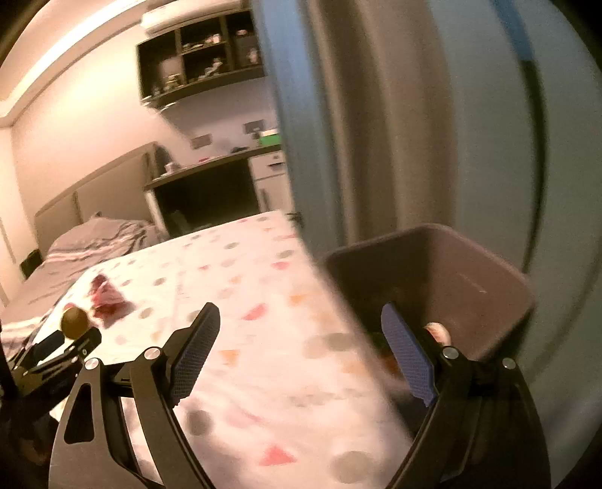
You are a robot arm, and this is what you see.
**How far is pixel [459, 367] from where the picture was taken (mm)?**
58 millimeters

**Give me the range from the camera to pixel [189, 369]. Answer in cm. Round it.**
7 centimeters

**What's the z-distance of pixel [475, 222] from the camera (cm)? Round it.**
26 centimeters

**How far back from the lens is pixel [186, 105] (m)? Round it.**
1.48 meters

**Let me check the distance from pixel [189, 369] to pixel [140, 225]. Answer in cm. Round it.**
168 centimeters

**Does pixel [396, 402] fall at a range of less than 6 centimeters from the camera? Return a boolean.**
False

